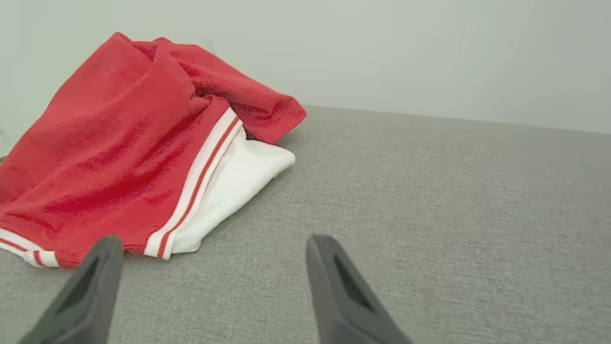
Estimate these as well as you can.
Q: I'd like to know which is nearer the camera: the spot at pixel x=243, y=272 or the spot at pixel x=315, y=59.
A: The spot at pixel x=243, y=272
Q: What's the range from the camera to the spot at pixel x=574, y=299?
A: Around 11.0 inches
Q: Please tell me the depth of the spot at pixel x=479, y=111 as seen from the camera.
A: Around 27.3 inches
